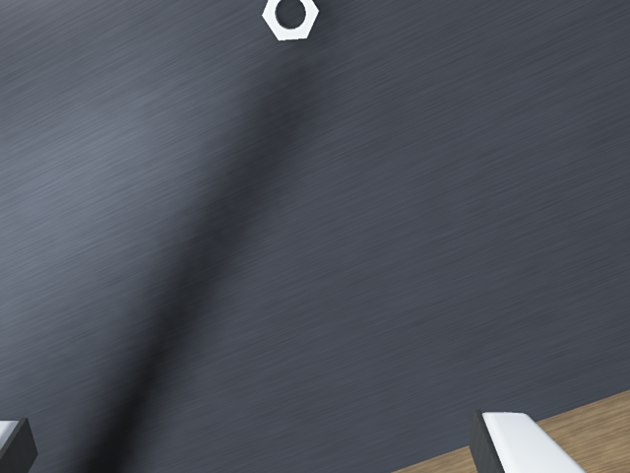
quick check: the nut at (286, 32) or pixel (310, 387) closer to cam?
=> nut at (286, 32)
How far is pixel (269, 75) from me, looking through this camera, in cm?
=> 32.2
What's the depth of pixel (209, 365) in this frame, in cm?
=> 39.8
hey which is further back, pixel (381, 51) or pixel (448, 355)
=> pixel (448, 355)
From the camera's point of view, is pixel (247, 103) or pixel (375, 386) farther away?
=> pixel (375, 386)
